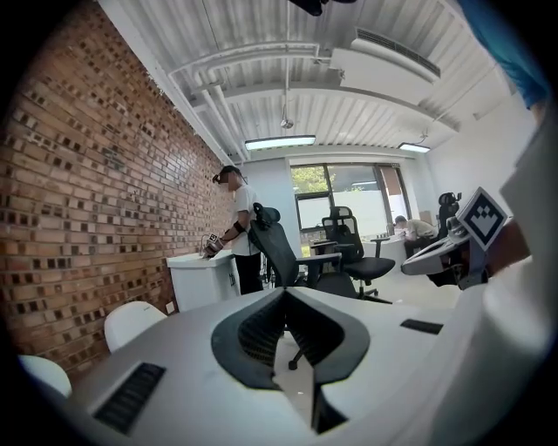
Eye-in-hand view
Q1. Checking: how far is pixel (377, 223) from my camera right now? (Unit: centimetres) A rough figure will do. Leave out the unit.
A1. 304

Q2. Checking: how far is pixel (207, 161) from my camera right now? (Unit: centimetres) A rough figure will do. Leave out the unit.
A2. 179

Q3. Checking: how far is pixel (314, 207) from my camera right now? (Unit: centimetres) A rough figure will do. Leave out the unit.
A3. 312

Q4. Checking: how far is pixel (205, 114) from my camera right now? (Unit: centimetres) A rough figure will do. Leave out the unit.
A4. 156

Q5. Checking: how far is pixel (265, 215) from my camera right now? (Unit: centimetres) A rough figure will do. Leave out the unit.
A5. 105

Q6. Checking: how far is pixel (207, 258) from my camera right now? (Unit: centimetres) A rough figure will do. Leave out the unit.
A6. 101

